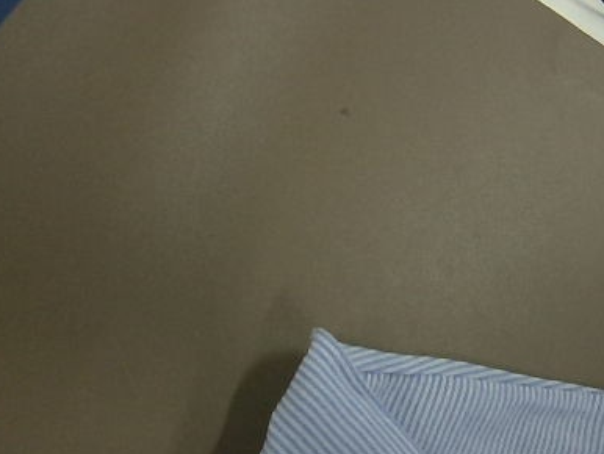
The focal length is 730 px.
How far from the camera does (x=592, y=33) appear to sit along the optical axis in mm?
513

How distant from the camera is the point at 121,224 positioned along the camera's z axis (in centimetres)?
23.5

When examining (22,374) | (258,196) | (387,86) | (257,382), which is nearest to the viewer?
(22,374)

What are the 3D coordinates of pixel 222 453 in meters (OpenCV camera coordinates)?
(-0.023, 0.068, 0.222)

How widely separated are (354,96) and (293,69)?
0.026 m

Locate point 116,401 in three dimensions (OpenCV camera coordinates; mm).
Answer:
(-53, 50, 217)

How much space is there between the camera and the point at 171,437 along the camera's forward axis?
0.219 metres

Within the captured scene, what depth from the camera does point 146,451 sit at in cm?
21.5

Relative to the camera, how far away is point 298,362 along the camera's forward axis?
241mm

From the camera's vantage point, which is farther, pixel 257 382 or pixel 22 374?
pixel 257 382

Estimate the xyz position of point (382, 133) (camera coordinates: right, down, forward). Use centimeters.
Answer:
(3.2, -3.7, 28.3)

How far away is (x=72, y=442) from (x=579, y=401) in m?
0.181

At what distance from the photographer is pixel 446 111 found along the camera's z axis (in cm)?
29.9

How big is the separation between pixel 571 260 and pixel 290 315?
0.128 m

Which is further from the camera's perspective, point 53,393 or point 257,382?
point 257,382

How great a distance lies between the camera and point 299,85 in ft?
0.907

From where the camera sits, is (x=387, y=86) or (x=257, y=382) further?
(x=387, y=86)

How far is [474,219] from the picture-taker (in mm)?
286

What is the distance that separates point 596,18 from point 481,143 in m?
0.289

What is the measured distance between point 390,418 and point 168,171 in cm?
10.8

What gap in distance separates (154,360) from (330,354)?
0.053 meters

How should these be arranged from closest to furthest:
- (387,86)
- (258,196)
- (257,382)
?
(257,382) < (258,196) < (387,86)

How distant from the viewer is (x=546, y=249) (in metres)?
0.295
